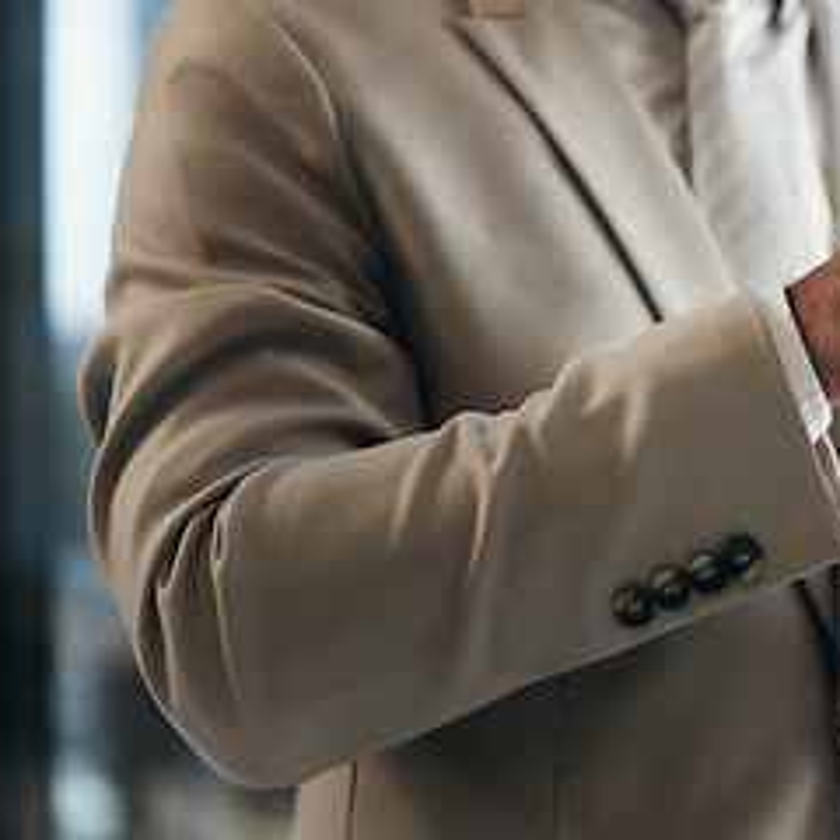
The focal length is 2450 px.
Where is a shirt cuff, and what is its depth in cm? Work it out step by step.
Pixel: (796, 362)
Opposite edges: (768, 288), (824, 435)
Size in the image = sqrt((824 - 768)**2 + (435 - 288)**2) = 157 px
Real size ~ 6.4 cm
Depth = focal length * real size / size in the image = 2450 * 6.4 / 157 = 99.9 cm
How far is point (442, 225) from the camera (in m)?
1.084
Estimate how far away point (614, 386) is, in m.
0.986
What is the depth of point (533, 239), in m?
1.102
